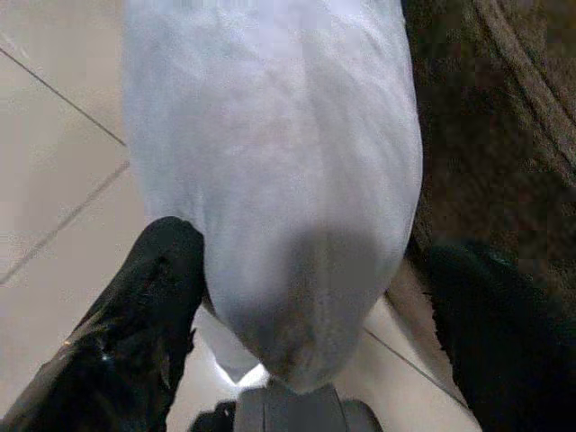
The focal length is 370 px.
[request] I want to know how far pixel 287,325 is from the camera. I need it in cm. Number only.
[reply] 7.0
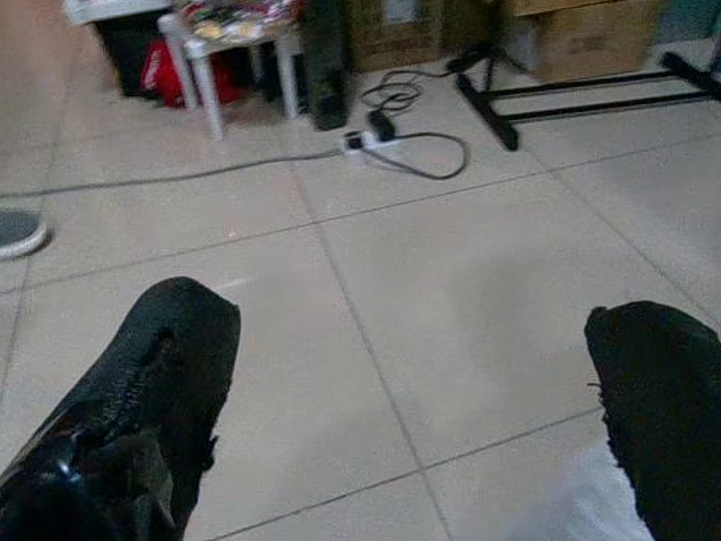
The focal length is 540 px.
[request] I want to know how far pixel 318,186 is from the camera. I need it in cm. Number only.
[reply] 115.7
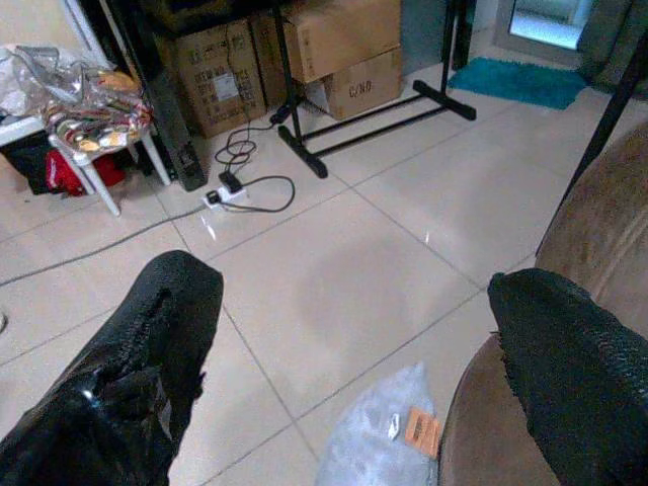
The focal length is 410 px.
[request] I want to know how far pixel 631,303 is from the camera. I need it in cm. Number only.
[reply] 38.9
